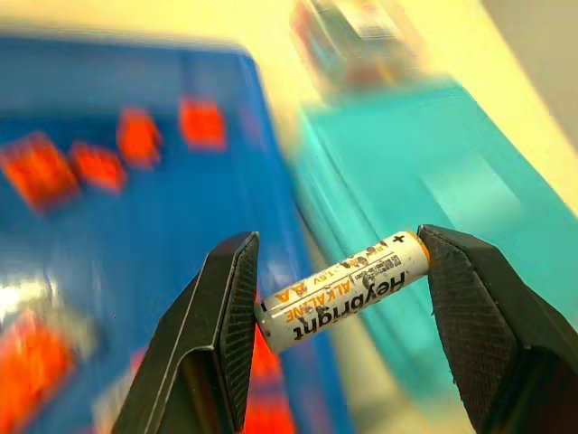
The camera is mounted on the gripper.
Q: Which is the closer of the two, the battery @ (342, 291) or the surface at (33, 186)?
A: The battery @ (342, 291), I think.
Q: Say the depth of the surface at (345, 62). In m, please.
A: Estimated at 0.340 m.
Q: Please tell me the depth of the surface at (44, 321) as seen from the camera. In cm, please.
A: That's 19.5 cm.
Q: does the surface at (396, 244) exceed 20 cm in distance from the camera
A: No.
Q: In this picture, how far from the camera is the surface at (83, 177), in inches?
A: It's about 9.5 in away.
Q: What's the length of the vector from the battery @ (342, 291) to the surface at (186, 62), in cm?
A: approx 22.4 cm
